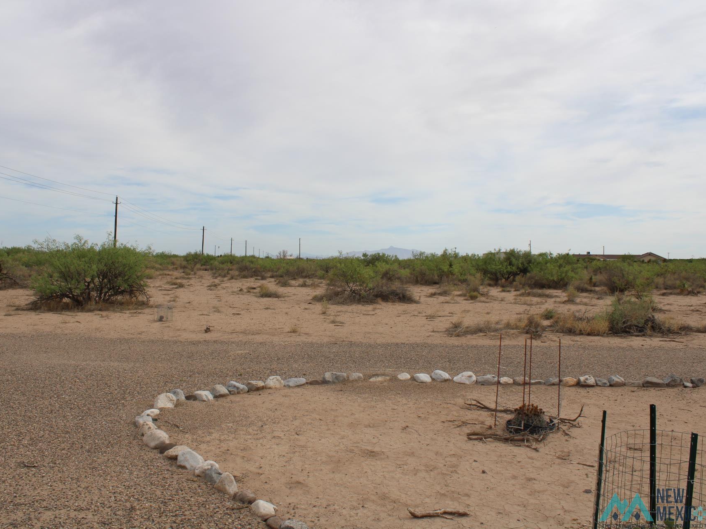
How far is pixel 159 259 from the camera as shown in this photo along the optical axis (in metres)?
46.8

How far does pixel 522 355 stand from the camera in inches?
435

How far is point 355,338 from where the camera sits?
1305cm

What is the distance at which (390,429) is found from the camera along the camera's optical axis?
5928mm

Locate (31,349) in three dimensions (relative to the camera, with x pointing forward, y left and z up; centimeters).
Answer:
(1045, 675, -179)

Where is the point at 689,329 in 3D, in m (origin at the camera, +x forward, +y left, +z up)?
(14.05, -9.06, -1.75)

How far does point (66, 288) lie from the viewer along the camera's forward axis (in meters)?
18.0

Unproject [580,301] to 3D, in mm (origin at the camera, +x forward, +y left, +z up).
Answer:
(22531, -9892, -1618)

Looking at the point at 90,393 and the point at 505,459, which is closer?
the point at 505,459

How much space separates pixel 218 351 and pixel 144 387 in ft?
10.8

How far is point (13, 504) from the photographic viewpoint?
3760mm

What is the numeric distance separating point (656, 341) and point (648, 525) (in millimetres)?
10369

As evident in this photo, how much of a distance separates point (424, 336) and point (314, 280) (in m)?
20.5

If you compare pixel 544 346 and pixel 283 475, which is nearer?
pixel 283 475

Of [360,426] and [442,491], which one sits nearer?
[442,491]

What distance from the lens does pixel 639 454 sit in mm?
5424

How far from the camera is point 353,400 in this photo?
710 centimetres

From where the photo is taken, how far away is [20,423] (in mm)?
5603

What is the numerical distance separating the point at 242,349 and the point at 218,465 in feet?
21.2

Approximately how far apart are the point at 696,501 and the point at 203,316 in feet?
48.8

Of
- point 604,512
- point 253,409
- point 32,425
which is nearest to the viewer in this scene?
point 604,512

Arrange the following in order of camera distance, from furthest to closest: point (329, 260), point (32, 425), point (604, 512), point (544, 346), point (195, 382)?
point (329, 260), point (544, 346), point (195, 382), point (32, 425), point (604, 512)

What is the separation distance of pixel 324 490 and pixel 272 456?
0.89m
